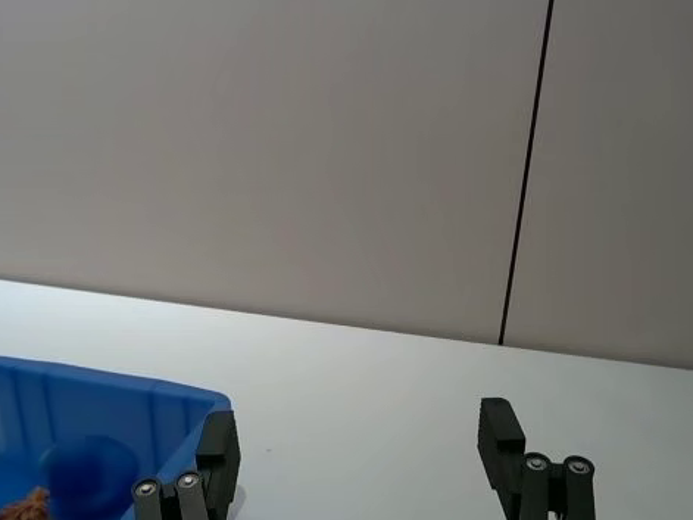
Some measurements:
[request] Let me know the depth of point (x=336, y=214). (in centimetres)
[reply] 57.7
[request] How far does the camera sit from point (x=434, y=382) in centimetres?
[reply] 51.1
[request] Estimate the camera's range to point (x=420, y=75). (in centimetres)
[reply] 52.1
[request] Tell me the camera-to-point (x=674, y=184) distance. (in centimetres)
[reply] 50.2
